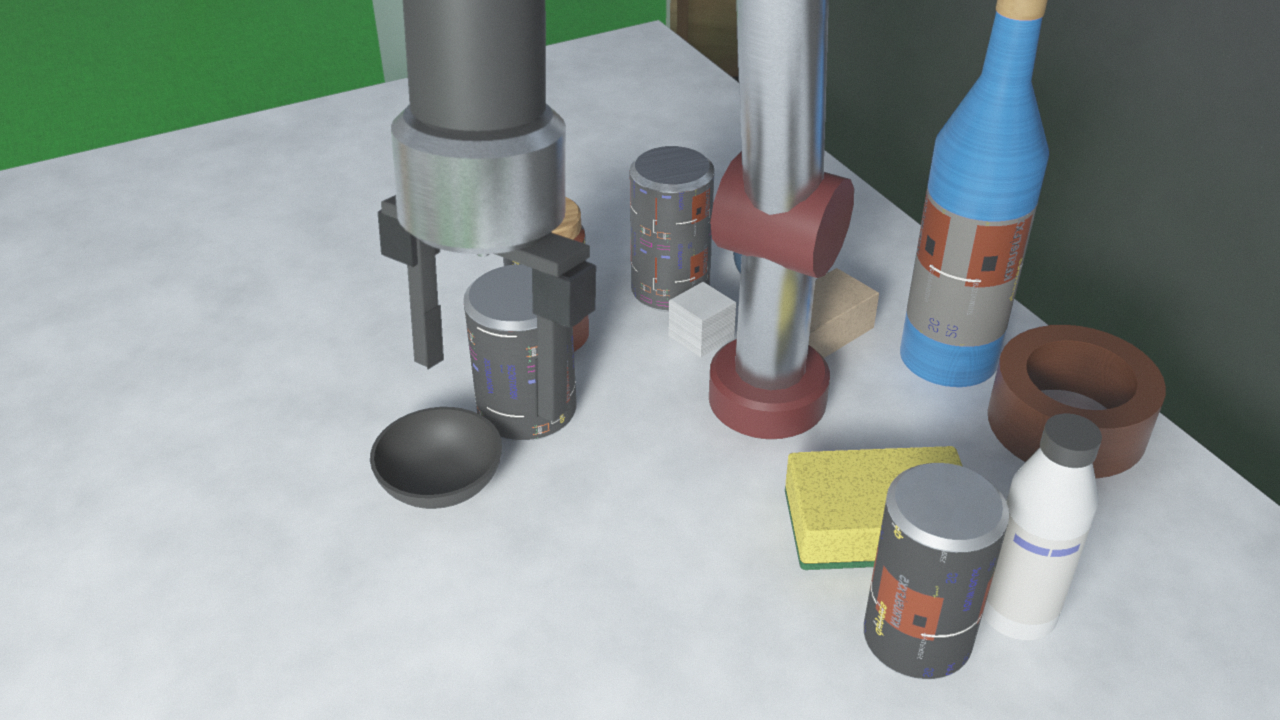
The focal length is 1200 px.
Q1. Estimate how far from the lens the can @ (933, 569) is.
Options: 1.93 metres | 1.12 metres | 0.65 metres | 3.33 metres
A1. 0.65 metres

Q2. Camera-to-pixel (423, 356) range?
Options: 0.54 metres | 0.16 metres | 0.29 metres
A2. 0.54 metres

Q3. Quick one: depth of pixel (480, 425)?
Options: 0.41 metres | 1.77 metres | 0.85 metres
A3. 0.85 metres

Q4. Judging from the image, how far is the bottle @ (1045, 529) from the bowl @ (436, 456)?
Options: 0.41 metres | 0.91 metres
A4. 0.41 metres

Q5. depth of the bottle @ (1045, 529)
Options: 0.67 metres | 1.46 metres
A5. 0.67 metres

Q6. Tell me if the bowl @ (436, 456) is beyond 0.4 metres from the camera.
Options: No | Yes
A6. Yes

